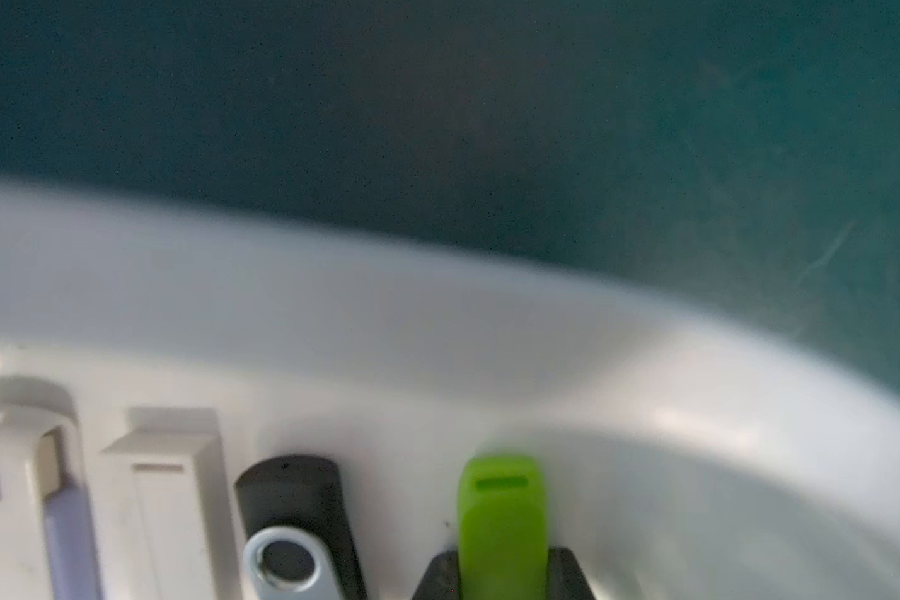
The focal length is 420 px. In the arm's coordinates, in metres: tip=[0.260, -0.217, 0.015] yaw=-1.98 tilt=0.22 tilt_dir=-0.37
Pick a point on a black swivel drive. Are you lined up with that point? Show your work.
Black swivel drive: at (297, 537)
Going straight down, the gripper lands at: (509, 543)
Error right in the picture: about -0.044 m
Error up in the picture: about 0.008 m
Picture right, in the arm's axes = (cos(yaw), sin(yaw)) = (cos(-1.98), sin(-1.98)) = (-0.398, -0.917)
Picture up, in the arm's axes = (-sin(yaw), cos(yaw)) = (0.917, -0.398)
Move = error right * picture right + error up * picture up = -0.044 * (-0.398, -0.917) + 0.008 * (0.917, -0.398) = (0.025, 0.037) m
Goal = tip + move = (0.260, -0.217) + (0.025, 0.037) = (0.285, -0.180) m
Length of the move = sqrt(0.025^2 + 0.037^2) = 0.045 m
Lined up (within 0.02 m)? 0.045 >= 0.02, so no
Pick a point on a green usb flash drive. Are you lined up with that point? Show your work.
Green usb flash drive: at (501, 529)
Going straight down, the gripper lands at: (509, 543)
Error right in the picture: about -0.001 m
Error up in the picture: about 0.013 m
Picture right, in the arm's axes = (cos(yaw), sin(yaw)) = (cos(-1.98), sin(-1.98)) = (-0.398, -0.917)
Picture up, in the arm's axes = (-sin(yaw), cos(yaw)) = (0.917, -0.398)
Move = error right * picture right + error up * picture up = -0.001 * (-0.398, -0.917) + 0.013 * (0.917, -0.398) = (0.012, -0.004) m
Goal = tip + move = (0.260, -0.217) + (0.012, -0.004) = (0.272, -0.221) m
Length of the move = sqrt(0.012^2 + (-0.004)^2) = 0.013 m
Lined up (within 0.02 m)? 0.013 < 0.02, so yes
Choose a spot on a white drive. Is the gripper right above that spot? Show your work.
White drive: at (171, 523)
Going straight down, the gripper lands at: (509, 543)
Error right in the picture: about -0.072 m
Error up in the picture: about 0.008 m
Picture right, in the arm's axes = (cos(yaw), sin(yaw)) = (cos(-1.98), sin(-1.98)) = (-0.398, -0.917)
Picture up, in the arm's axes = (-sin(yaw), cos(yaw)) = (0.917, -0.398)
Move = error right * picture right + error up * picture up = -0.072 * (-0.398, -0.917) + 0.008 * (0.917, -0.398) = (0.036, 0.063) m
Goal = tip + move = (0.260, -0.217) + (0.036, 0.063) = (0.296, -0.154) m
Length of the move = sqrt(0.036^2 + 0.063^2) = 0.073 m
Lined up (within 0.02 m)? 0.073 >= 0.02, so no
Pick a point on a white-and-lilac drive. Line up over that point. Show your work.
White-and-lilac drive: at (22, 523)
Going straight down, the gripper lands at: (509, 543)
Error right in the picture: about -0.104 m
Error up in the picture: about 0.008 m
Picture right, in the arm's axes = (cos(yaw), sin(yaw)) = (cos(-1.98), sin(-1.98)) = (-0.398, -0.917)
Picture up, in the arm's axes = (-sin(yaw), cos(yaw)) = (0.917, -0.398)
Move = error right * picture right + error up * picture up = -0.104 * (-0.398, -0.917) + 0.008 * (0.917, -0.398) = (0.049, 0.092) m
Goal = tip + move = (0.260, -0.217) + (0.049, 0.092) = (0.309, -0.125) m
Length of the move = sqrt(0.049^2 + 0.092^2) = 0.104 m
Lined up before the move (within 0.02 m)? 0.104 >= 0.02, so no
